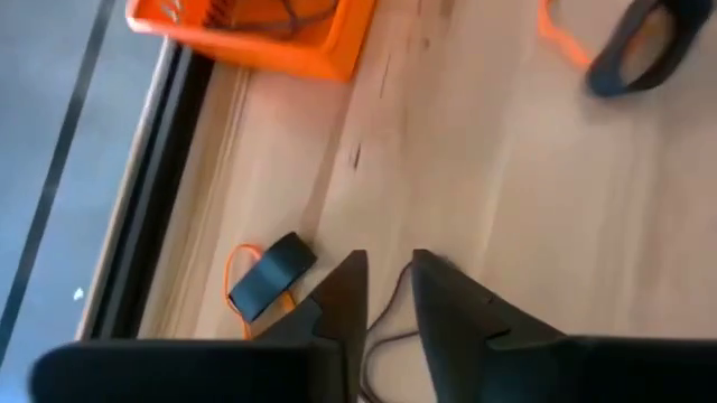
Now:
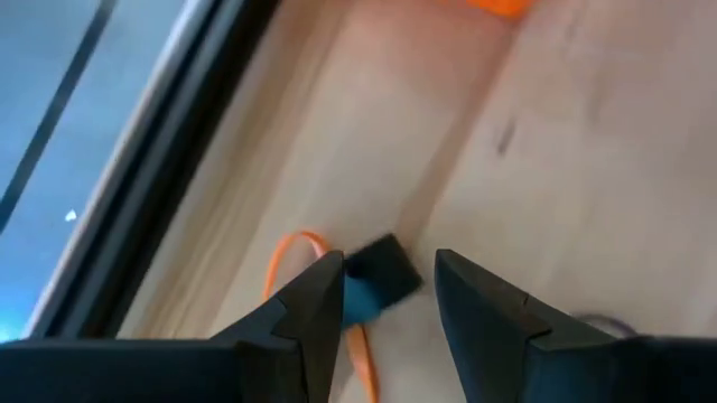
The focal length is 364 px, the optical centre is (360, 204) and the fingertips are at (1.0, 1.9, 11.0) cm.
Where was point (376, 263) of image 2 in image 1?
[287, 251]
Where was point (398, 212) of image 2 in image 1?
[300, 217]
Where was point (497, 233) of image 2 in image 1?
[362, 221]
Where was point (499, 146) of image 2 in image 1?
[353, 165]
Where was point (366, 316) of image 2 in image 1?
[286, 286]
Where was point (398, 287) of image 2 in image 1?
[303, 264]
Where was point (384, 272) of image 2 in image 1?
[293, 256]
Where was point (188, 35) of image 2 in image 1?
[153, 111]
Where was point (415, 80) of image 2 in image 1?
[297, 129]
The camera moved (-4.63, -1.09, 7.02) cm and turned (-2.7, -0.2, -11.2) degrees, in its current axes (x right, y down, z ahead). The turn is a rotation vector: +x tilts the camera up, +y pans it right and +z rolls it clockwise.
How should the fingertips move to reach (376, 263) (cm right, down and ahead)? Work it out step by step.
In image 1: (287, 251)
Lens distortion: small
Corrected for the turn = (287, 251) rotated by (2.7, 0.2, 11.2) degrees = (283, 219)
Shift in x = 283 − 376 = -93 px
Pixels from centre = 283 − 360 = -77 px
Depth = (focal length × move right − pixels from centre × move ahead) ÷ shift = (364 × (-4.63) − (-77) × 7.02) ÷ (-93) = (-1685.32 − (-540.54)) ÷ (-93) = -1144.78 ÷ (-93) = 12.3 cm
Right of the camera = (x − centre x) × depth ÷ focal length = (376 − 360) × 12.3 ÷ 364 = 0.5 cm
Down from the camera = (y − centre y) × depth ÷ focal length = (263 − 204) × 12.3 ÷ 364 = 2.0 cm
From the fingertips = (right, down, depth) − fingertips = (0.5, 2.0, 12.3) − (1.0, 1.9, 11.0) = (-0.5, 0.1, 1.3) cm
Would the fingertips close on that exact spot? maybe
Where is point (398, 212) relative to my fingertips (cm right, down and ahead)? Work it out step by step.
In image 1: (300, 217)
Lens distortion: small
Corrected for the turn = (300, 217) rotated by (2.7, 0.2, 11.2) degrees = (302, 188)
Shift in x = 302 − 398 = -96 px
Pixels from centre = 302 − 360 = -58 px
Depth = (focal length × move right − pixels from centre × move ahead) ÷ shift = (364 × (-4.63) − (-58) × 7.02) ÷ (-96) = (-1685.32 − (-407.16)) ÷ (-96) = -1278.16 ÷ (-96) = 13.3 cm
Right of the camera = (x − centre x) × depth ÷ focal length = (398 − 360) × 13.3 ÷ 364 = 1.4 cm
Down from the camera = (y − centre y) × depth ÷ focal length = (212 − 204) × 13.3 ÷ 364 = 0.3 cm
From the fingertips = (right, down, depth) − fingertips = (1.4, 0.3, 13.3) − (1.0, 1.9, 11.0) = (0.4, -1.6, 2.3) cm
Would the fingertips close on that exact spot? no
